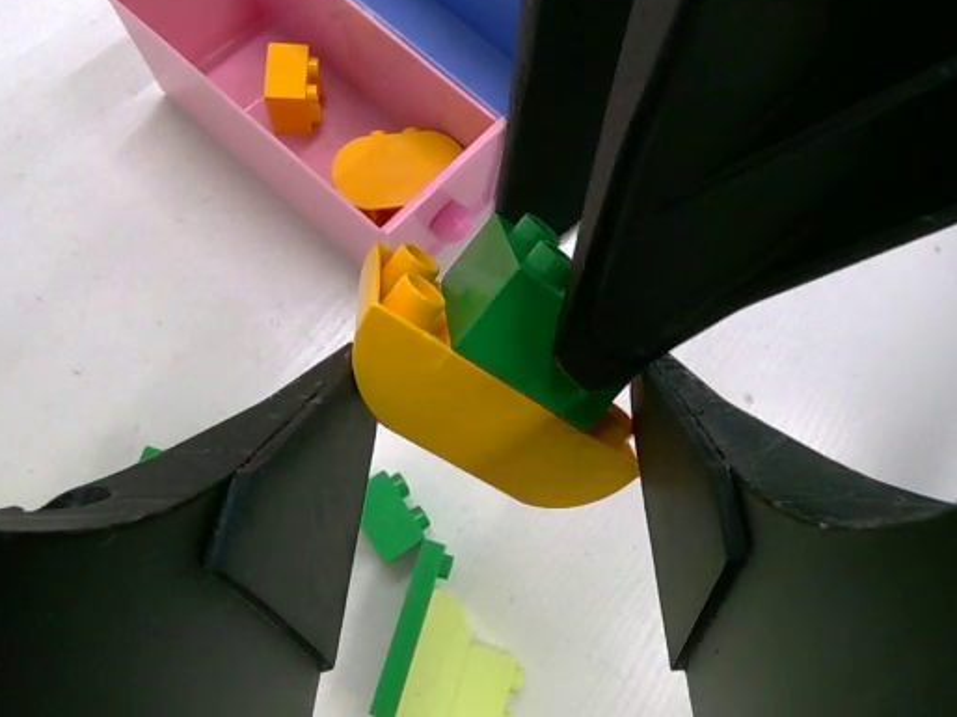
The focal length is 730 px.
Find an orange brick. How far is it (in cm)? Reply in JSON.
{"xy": [293, 84], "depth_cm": 34.6}
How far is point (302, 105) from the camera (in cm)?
35.0
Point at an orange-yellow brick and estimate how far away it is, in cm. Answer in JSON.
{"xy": [471, 427], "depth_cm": 13.3}
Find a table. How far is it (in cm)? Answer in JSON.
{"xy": [99, 252], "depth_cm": 34.0}
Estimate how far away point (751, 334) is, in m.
0.371
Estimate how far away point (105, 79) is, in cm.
37.1
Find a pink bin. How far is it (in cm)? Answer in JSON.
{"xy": [229, 123], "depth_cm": 32.3}
